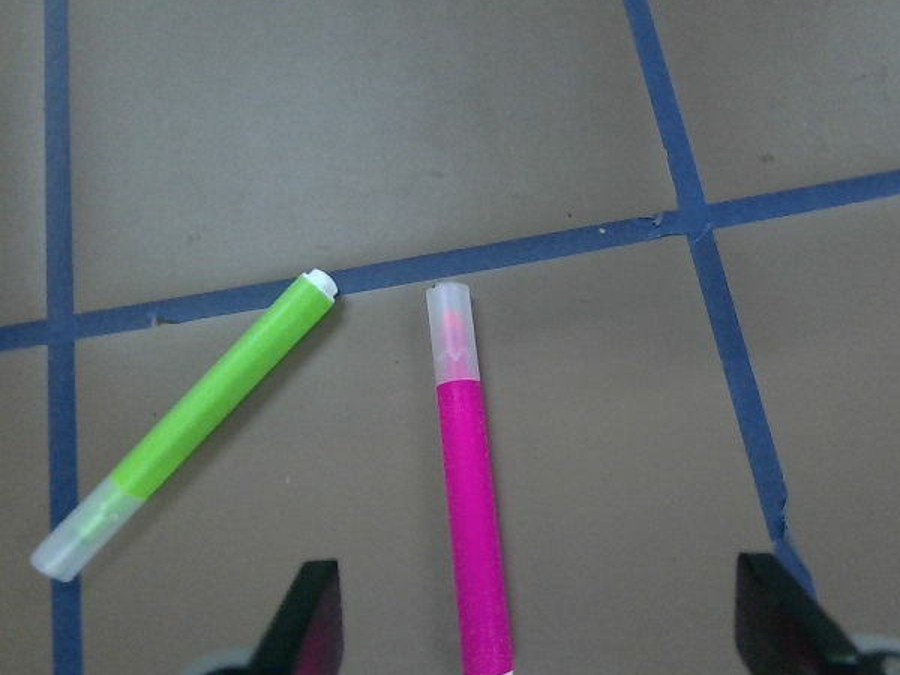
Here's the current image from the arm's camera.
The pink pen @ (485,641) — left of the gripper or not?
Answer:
yes
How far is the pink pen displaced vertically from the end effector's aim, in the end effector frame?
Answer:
About 46 mm down.
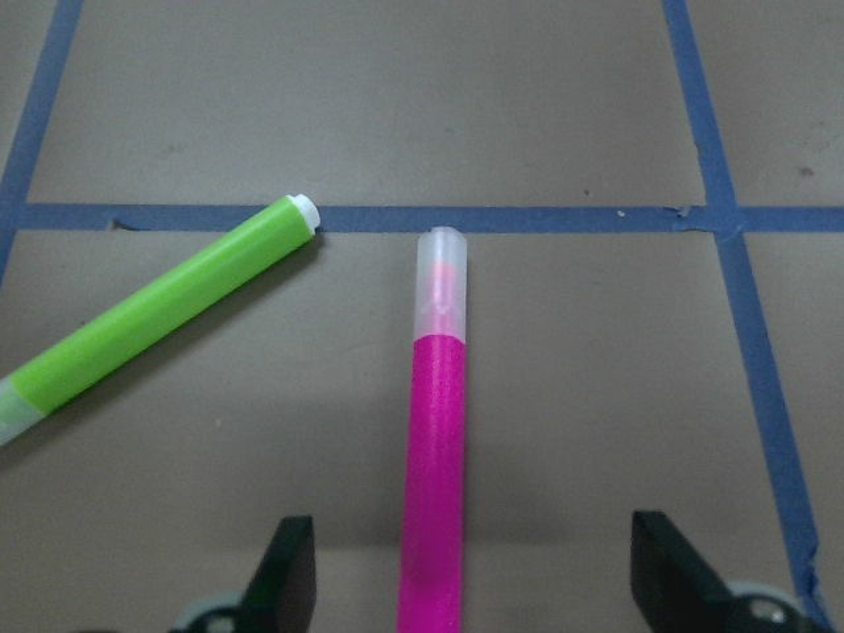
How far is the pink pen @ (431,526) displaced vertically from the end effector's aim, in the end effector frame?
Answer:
About 4 mm up.
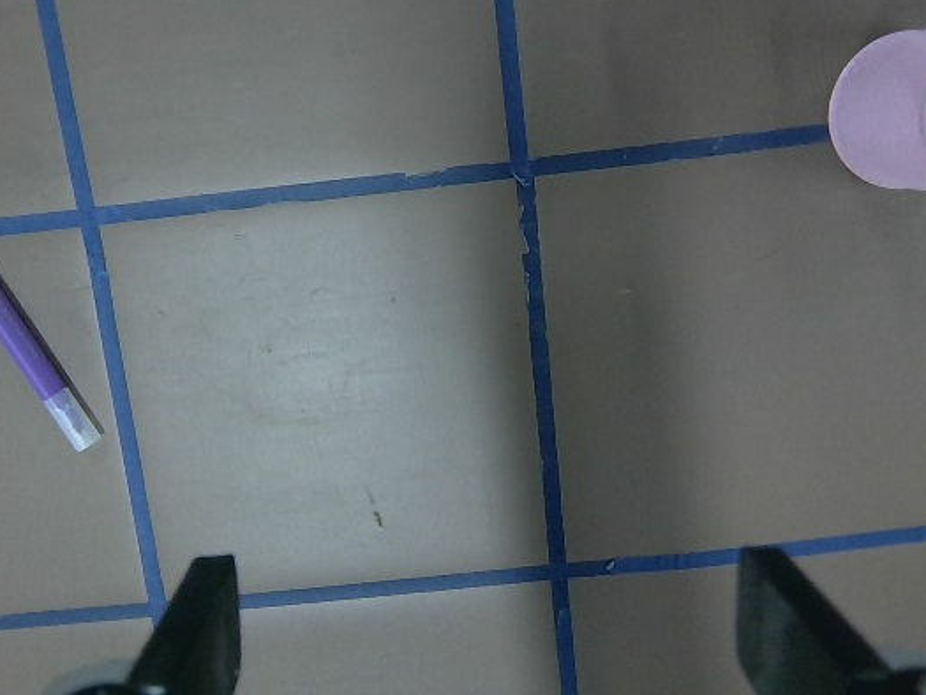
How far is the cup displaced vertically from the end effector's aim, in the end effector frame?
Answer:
About 113 mm up.
